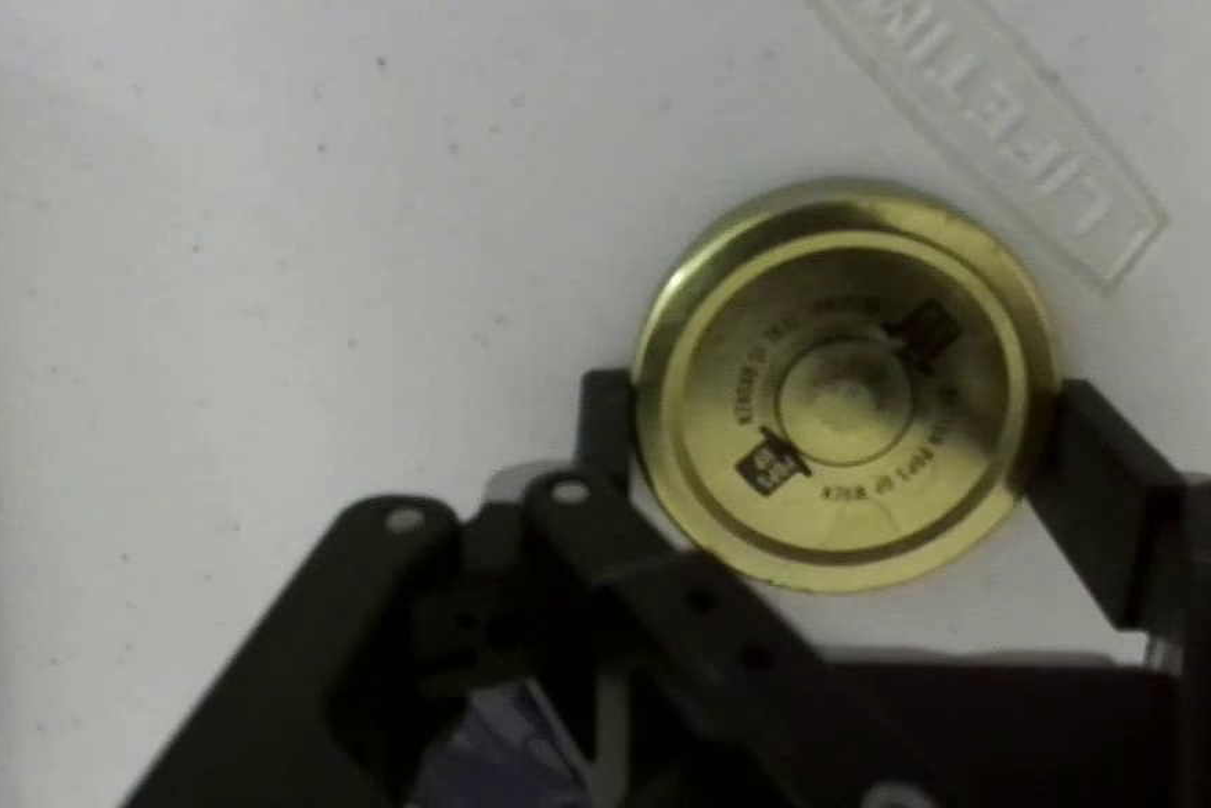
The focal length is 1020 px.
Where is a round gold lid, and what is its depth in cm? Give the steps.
Position in the image: (845, 373)
Endpoints: (765, 579), (918, 196)
Apparent size = √((918 − 765)² + (579 − 196)²) = 412 px
Actual size ≈ 6.4 cm
Depth = focal length × actual size / apparent size = 1020 × 6.4 / 412 = 15.8 cm
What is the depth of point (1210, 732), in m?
0.076
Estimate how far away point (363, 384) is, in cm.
16.6
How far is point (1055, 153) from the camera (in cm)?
15.4
